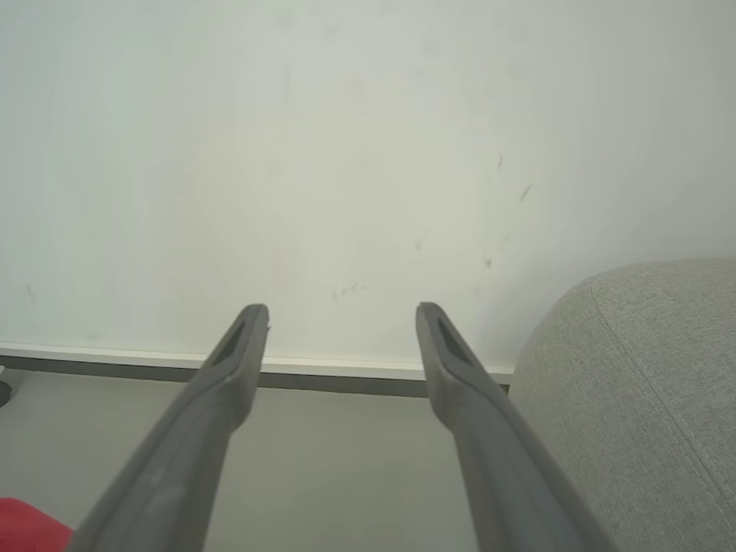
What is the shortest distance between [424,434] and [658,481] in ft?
1.268

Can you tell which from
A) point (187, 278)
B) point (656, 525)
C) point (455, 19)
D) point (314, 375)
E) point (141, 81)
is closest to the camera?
point (656, 525)

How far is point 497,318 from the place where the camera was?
0.522 meters

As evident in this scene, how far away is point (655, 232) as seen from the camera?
1.429ft

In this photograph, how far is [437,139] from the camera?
1.352 feet

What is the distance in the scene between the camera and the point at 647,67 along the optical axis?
35.6 centimetres

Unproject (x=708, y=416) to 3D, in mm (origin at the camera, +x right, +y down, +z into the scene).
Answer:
(182, 75, 200)

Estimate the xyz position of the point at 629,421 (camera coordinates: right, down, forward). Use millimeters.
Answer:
(159, 88, 230)

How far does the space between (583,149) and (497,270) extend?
0.540ft

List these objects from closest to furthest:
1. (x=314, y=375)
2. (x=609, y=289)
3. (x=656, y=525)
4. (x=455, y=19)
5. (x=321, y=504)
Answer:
(x=656, y=525), (x=609, y=289), (x=455, y=19), (x=321, y=504), (x=314, y=375)

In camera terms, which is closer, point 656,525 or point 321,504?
point 656,525

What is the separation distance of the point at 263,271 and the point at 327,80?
0.263 m

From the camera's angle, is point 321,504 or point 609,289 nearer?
point 609,289

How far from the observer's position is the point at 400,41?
0.369 metres

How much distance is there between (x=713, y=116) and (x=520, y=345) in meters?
0.333

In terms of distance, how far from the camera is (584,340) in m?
0.292

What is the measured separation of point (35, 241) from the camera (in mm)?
550

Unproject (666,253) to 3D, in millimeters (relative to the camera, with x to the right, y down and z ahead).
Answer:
(351, -27, 447)

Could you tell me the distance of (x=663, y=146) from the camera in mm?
390

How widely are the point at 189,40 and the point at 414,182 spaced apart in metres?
0.288

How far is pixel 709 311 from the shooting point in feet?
0.827

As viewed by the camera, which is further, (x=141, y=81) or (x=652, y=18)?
(x=141, y=81)
